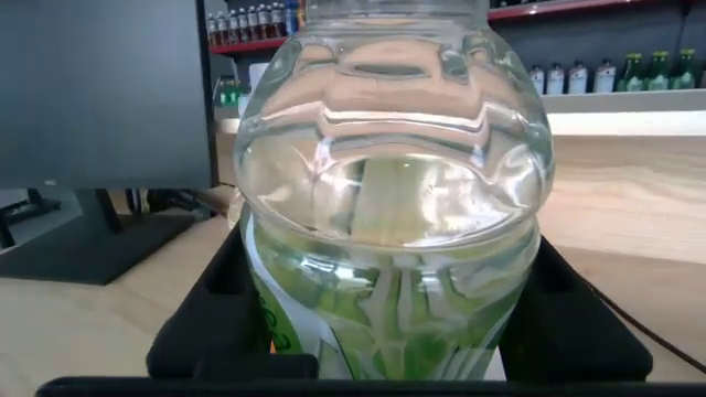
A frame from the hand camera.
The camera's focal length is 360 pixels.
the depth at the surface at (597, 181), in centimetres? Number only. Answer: 41.1
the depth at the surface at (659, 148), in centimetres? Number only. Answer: 37.7
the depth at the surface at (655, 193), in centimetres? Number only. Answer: 39.2
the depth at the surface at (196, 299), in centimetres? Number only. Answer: 8.0
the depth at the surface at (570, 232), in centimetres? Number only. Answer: 43.9
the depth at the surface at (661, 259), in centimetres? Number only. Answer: 40.5
